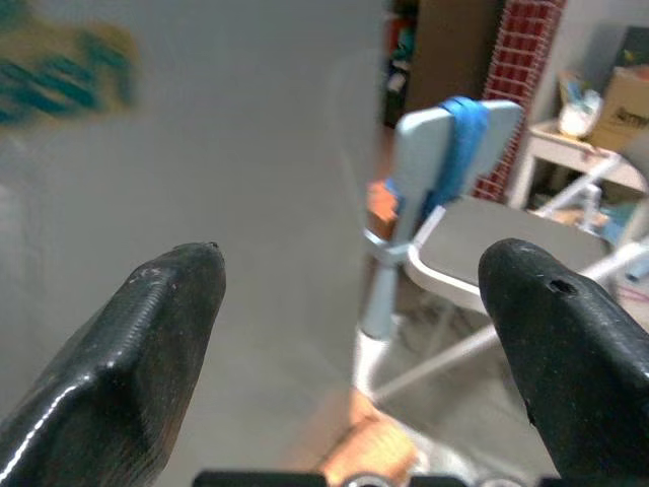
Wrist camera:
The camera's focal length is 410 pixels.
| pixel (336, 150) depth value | 39.6 cm |
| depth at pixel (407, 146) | 84.4 cm |
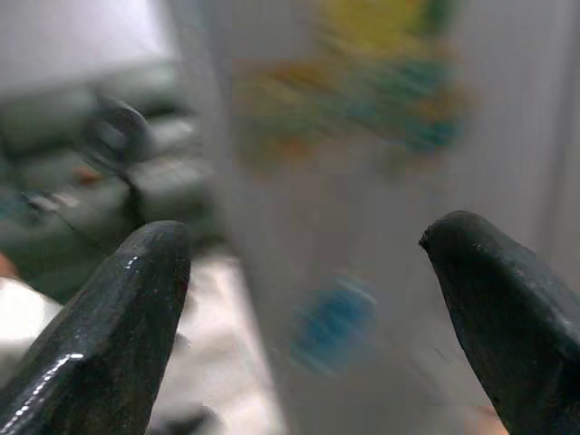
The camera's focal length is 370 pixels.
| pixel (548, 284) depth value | 6.4 cm |
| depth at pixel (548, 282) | 6.4 cm |
